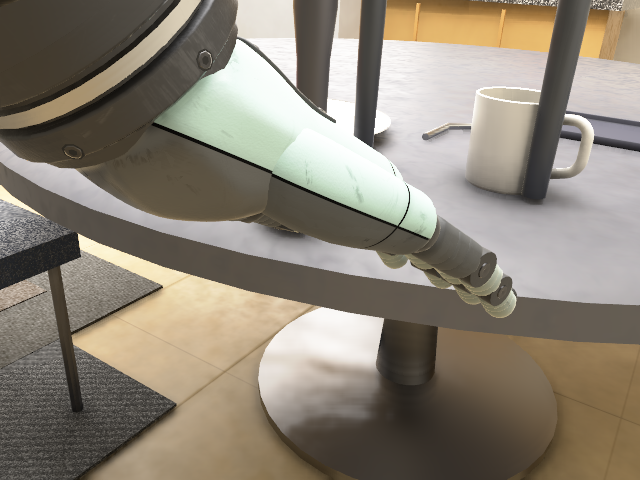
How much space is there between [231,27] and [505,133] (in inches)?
19.61

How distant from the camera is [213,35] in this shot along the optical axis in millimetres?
109

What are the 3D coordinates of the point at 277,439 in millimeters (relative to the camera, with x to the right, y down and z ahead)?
(-97, 455, 1313)

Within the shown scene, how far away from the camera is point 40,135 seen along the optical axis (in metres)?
0.106

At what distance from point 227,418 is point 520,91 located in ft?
3.417

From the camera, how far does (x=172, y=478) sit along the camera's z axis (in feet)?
3.939

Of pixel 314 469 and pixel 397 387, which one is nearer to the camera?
pixel 314 469

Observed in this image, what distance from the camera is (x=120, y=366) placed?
152.4 centimetres

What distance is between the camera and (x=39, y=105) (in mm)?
101

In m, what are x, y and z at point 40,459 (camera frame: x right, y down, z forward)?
(-0.589, 0.462, 1.214)

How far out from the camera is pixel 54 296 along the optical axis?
3.977 feet

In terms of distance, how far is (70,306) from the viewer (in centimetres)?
174.9

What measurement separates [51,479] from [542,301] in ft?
3.652

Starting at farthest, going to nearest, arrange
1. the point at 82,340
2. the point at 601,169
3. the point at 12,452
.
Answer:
the point at 82,340 > the point at 12,452 > the point at 601,169

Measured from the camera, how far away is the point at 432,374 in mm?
1457

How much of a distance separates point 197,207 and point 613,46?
342.2cm

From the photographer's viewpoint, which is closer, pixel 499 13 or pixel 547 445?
pixel 547 445

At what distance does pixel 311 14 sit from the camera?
44.6cm

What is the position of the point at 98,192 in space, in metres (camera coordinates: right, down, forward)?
(-0.218, -0.047, 0.567)

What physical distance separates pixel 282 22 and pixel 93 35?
10.863 feet

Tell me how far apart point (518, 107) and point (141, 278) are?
5.250ft

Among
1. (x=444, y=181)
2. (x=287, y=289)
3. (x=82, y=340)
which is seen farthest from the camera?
(x=82, y=340)

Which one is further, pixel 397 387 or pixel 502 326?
pixel 397 387
